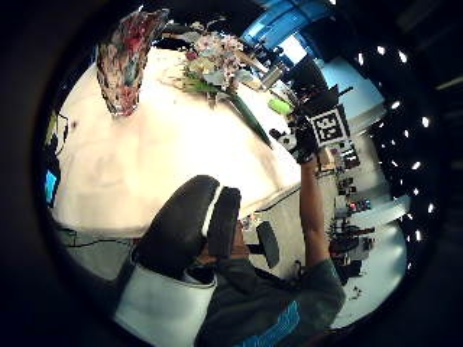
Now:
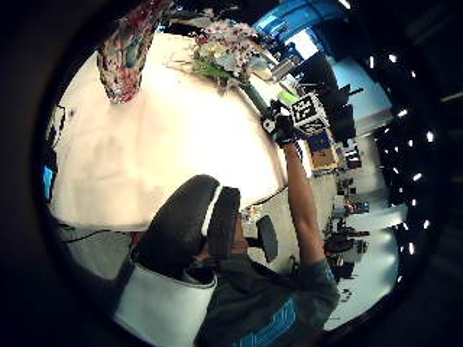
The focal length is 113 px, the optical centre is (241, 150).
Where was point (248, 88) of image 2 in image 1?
[236, 101]
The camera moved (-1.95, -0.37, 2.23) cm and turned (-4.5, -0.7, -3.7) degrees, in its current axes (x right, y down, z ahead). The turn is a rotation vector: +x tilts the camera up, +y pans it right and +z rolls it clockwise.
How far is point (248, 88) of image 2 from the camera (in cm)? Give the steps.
Match in image 1: (236, 101)
Lens distortion: too large to triangulate
Depth by eye ≈ 33.6 cm
